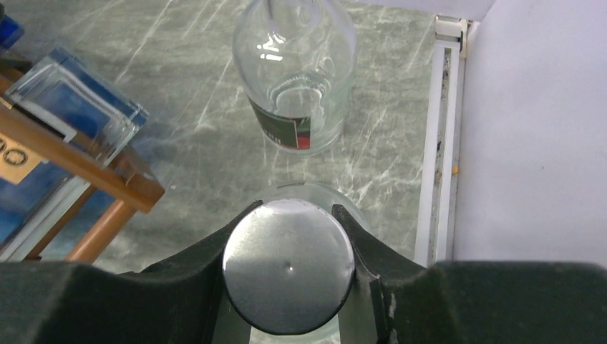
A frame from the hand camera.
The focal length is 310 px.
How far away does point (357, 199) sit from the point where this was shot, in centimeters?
About 33.2cm from the camera.
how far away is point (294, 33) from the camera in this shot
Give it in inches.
Depth: 7.8in.
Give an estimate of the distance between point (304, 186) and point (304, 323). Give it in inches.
Estimated: 10.2in.
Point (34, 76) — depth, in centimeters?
It's 17.4cm away.
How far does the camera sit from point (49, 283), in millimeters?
I'd say 33mm.
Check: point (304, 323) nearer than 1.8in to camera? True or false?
false
